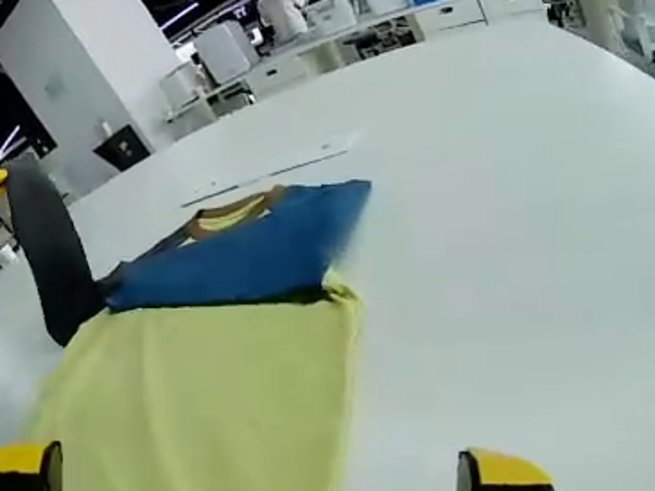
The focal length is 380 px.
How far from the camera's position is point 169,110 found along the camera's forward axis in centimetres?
253.6

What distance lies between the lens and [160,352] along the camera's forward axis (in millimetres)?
289

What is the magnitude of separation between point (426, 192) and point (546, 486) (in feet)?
0.892

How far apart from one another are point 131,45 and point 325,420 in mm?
3334

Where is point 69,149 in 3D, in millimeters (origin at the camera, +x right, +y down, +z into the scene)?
(-2255, -922, 2739)

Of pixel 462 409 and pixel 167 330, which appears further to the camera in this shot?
pixel 167 330

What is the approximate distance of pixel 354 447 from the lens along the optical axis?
166 mm

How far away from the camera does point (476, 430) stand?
149 millimetres

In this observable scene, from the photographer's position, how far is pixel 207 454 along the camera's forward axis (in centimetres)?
18.9

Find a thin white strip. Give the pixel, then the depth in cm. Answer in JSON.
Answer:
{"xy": [271, 163], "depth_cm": 54.4}

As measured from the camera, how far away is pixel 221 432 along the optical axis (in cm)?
20.0

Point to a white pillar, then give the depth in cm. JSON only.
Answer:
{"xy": [92, 40], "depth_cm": 218.6}

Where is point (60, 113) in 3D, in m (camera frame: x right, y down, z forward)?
(-2.227, -1.212, 2.527)

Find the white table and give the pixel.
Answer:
[594, 212]

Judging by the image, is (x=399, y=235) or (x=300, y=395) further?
(x=399, y=235)

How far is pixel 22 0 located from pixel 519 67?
11.602 feet

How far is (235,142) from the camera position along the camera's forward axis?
2.513ft

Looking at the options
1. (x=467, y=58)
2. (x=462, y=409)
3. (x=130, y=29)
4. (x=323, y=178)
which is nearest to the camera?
(x=462, y=409)

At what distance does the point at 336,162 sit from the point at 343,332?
0.893 ft

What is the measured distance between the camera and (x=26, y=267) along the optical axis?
92.4 centimetres
